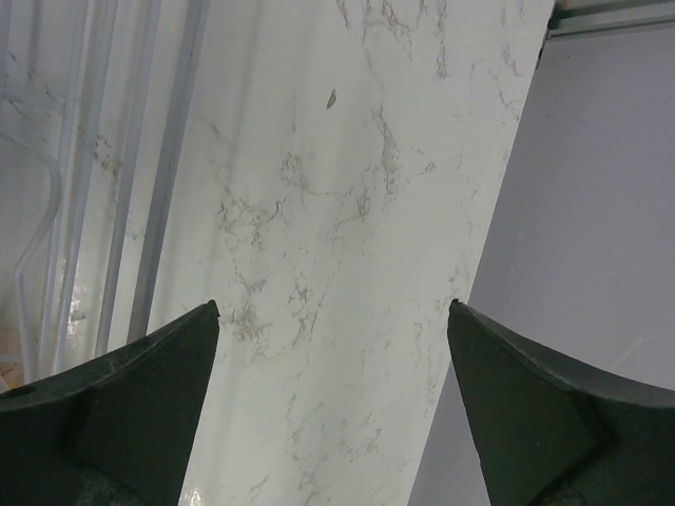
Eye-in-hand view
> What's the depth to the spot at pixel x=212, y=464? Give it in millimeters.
Depth: 285 mm.
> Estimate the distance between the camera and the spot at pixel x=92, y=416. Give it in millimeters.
74 mm from the camera.
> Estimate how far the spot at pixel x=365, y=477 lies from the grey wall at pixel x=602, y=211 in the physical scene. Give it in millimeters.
I'd say 347 mm.
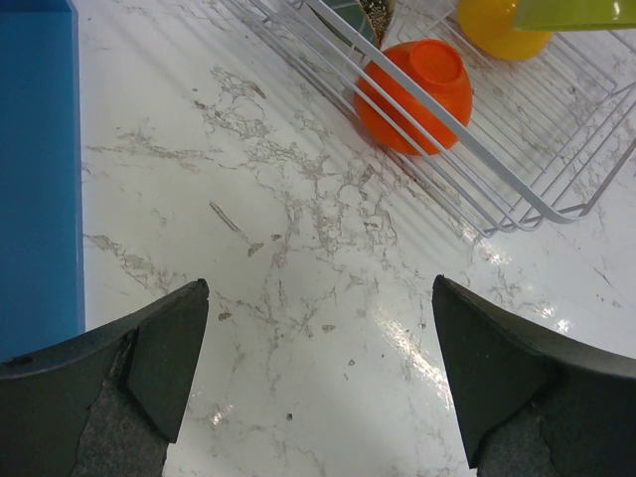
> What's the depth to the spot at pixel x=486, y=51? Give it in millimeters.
Depth: 416 mm.
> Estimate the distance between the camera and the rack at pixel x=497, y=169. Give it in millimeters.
267 mm from the camera.
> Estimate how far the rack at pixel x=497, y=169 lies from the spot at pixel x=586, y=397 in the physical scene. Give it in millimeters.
I'd say 232 mm.
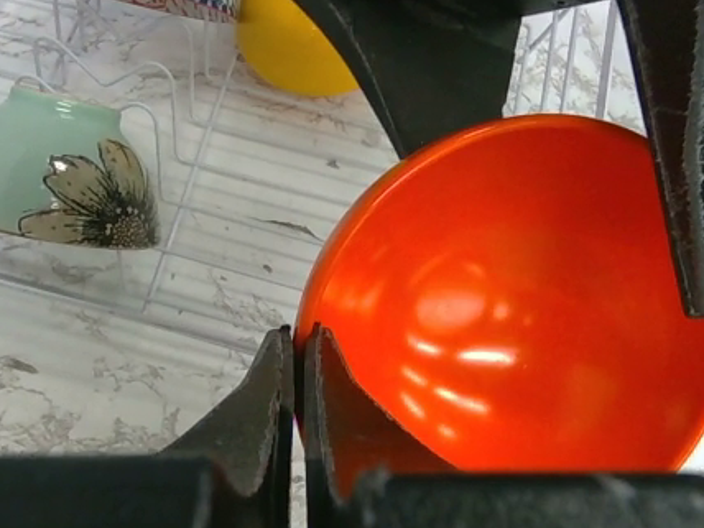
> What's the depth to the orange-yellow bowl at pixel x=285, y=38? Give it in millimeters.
Depth: 387 mm.
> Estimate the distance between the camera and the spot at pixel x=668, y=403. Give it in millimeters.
176 mm from the camera.
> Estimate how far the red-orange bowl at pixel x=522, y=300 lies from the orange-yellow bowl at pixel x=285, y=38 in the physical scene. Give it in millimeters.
I'd say 265 mm.
